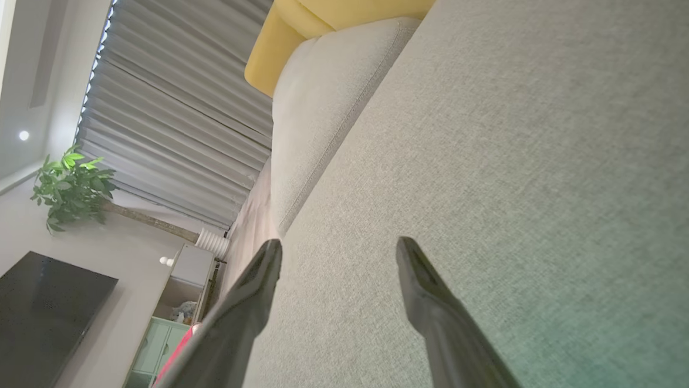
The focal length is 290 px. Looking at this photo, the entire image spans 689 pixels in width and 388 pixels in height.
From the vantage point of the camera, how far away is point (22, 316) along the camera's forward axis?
177.0 centimetres

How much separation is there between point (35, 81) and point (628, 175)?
4204mm

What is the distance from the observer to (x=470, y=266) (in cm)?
14.8

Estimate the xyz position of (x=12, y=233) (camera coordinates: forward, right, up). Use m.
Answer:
(2.277, -2.895, -0.325)

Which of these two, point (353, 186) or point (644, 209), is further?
point (353, 186)

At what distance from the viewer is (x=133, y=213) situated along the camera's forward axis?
3.042 meters

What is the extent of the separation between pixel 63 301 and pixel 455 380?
3.040m

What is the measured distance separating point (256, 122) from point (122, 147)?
63.63 inches

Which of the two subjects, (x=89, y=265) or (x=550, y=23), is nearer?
(x=550, y=23)

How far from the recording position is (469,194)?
169 millimetres

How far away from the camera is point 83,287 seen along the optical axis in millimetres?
2192

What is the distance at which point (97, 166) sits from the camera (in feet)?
9.516

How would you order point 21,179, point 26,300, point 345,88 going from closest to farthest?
1. point 345,88
2. point 26,300
3. point 21,179

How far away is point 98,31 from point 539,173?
4.083 m

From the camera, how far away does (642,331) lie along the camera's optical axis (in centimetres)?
9.0

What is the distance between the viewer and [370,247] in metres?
0.221

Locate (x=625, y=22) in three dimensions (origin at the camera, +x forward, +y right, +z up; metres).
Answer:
(0.140, 0.132, 0.081)

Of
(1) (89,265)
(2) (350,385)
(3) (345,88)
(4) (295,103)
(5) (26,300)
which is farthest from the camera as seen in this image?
(1) (89,265)

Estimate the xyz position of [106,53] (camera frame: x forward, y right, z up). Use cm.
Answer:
(300.3, -248.0, 147.4)

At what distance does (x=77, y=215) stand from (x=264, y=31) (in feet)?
8.344

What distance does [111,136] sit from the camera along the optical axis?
330.9 cm

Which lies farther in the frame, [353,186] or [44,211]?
[44,211]

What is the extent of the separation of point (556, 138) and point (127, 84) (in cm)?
406.3
